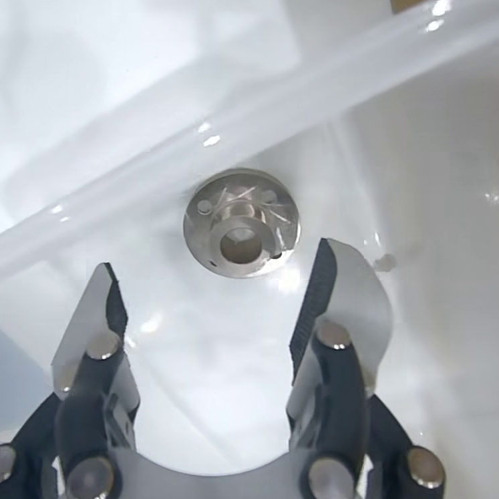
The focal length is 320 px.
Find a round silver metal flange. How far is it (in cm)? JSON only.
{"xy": [240, 224], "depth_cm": 14.7}
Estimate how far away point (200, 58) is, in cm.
13.6
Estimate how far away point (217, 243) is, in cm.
15.1
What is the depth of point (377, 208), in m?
0.17
